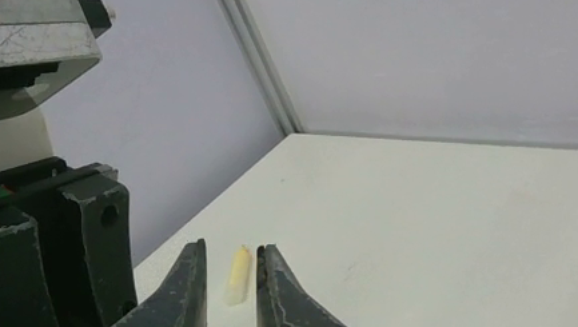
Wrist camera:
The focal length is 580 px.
Question: Depth estimate for point (439, 316), please.
1. 108.6cm 2. 51.2cm 3. 24.1cm
Answer: 2

Question: Say how far point (319, 155) is from point (26, 80).
1. 72.3cm 2. 107.9cm 3. 161.1cm 4. 240.6cm
Answer: 1

Question: From where the camera sits, does point (240, 50) lie nearer than point (378, 315)?
1. No 2. Yes
Answer: 1

Question: Depth reading at point (319, 155)?
1. 160.1cm 2. 85.4cm
Answer: 2

Question: is the camera less than 20cm away from point (59, 292)
1. Yes 2. No
Answer: 1

